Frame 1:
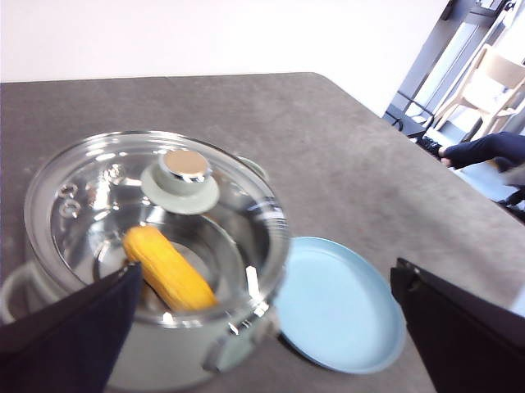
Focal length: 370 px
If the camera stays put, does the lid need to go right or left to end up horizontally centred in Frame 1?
Right
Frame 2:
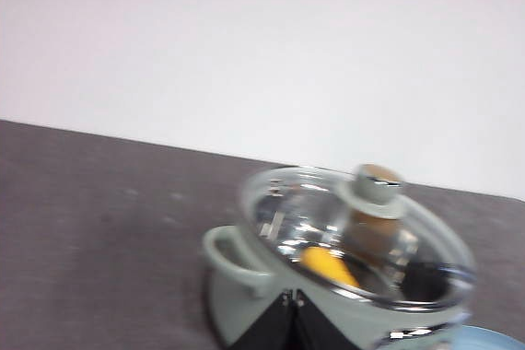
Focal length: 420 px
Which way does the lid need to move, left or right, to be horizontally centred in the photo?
Left
